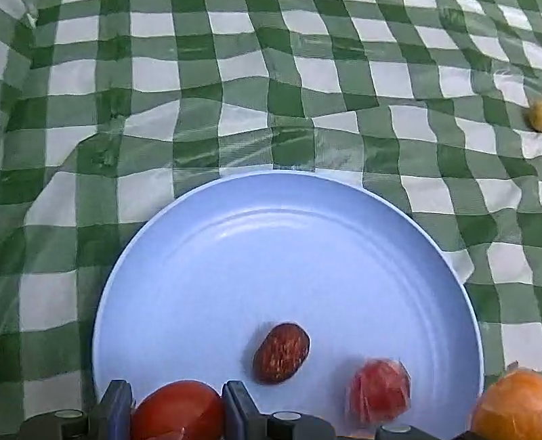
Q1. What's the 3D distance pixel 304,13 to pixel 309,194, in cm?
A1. About 20 centimetres apart.

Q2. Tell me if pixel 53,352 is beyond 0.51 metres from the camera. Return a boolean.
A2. false

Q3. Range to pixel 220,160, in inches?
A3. Estimated at 12 inches.

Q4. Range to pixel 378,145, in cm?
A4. About 34 centimetres.

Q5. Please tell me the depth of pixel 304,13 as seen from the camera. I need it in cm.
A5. It's roughly 40 centimetres from the lens.

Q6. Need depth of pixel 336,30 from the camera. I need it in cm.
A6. Approximately 40 centimetres.

